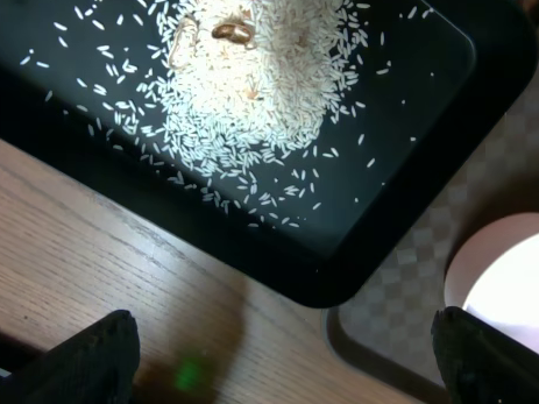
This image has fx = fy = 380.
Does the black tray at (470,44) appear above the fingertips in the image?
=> Yes.
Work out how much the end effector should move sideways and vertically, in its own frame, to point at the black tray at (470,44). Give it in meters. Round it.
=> You'd move 0.11 m right and 0.06 m up.
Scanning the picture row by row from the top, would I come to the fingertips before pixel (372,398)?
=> Yes.
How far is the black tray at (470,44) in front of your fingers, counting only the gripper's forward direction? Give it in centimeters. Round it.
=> Around 16 cm forward.
